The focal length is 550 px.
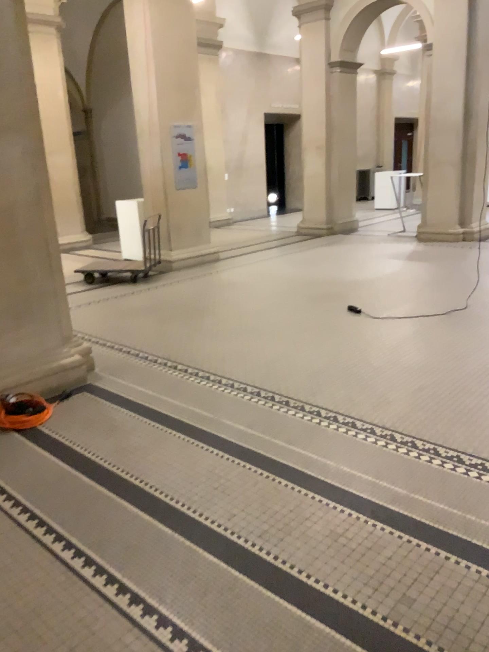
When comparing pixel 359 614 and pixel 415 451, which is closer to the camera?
pixel 359 614

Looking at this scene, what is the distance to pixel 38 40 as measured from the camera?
4559mm

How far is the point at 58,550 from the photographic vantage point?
7.54ft

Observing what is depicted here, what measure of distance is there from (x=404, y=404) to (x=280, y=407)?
786mm

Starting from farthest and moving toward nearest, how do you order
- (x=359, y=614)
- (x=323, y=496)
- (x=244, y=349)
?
(x=244, y=349) > (x=323, y=496) > (x=359, y=614)

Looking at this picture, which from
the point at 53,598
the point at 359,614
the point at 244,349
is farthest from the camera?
the point at 244,349

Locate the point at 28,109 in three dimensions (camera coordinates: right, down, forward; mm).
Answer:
(-1413, -1373, 3588)

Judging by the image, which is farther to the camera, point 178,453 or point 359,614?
point 178,453

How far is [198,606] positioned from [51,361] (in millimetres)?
2406

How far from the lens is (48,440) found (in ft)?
10.6

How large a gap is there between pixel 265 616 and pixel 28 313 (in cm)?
270

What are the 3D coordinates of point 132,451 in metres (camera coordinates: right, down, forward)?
(-0.62, 0.74, 3.07)

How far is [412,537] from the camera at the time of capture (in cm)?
226

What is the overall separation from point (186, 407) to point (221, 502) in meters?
1.10

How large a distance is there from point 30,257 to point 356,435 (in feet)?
8.08

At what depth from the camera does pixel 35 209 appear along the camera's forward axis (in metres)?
3.76

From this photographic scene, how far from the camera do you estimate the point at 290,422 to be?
10.8 feet

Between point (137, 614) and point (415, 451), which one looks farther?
point (415, 451)

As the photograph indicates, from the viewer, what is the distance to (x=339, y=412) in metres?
3.40

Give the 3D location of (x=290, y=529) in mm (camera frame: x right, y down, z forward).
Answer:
(201, 901, 2338)

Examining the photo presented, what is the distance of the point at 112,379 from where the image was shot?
4109 mm

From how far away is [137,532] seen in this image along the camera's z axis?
93.5 inches

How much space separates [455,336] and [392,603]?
3111mm
